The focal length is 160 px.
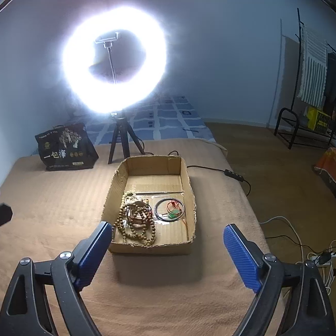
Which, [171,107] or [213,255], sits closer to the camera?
[213,255]

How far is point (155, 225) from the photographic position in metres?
0.328

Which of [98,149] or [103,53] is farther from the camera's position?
[98,149]

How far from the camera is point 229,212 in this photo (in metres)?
0.360

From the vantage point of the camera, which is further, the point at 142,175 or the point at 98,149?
the point at 98,149

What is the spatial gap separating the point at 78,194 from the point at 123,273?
274 mm

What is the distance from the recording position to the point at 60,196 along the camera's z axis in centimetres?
40.5

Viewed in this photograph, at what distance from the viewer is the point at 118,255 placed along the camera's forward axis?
10.77 inches

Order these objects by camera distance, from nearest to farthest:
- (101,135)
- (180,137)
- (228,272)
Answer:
(228,272), (180,137), (101,135)

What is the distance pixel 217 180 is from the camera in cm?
46.3

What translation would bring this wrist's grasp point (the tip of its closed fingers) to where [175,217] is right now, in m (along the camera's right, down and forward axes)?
(0.017, 0.065, 0.220)

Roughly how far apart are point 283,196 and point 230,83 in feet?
4.338

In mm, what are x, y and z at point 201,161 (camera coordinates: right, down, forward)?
(114, -23, 541)

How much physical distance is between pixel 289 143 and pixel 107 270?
1863 mm

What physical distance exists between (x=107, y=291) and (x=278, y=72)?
2.331 m

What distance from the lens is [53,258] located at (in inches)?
9.65

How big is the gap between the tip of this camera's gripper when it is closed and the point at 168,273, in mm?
192

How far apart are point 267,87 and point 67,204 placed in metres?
2.170

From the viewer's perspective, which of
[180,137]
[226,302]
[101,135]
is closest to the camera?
[226,302]

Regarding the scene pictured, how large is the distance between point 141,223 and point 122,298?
0.536ft

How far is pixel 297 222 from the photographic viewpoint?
66.5 cm

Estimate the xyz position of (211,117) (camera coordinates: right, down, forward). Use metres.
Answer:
(0.506, -0.599, 1.773)

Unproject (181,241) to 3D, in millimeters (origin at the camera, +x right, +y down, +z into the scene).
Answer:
(27, 146, 296)

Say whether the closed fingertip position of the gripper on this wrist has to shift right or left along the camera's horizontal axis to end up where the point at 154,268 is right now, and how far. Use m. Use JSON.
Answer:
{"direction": "left", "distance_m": 0.025}

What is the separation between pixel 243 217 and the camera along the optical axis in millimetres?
346

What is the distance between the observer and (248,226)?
32.6 centimetres

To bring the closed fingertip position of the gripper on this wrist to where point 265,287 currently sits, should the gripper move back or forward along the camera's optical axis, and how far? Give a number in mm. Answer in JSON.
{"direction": "back", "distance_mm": 81}
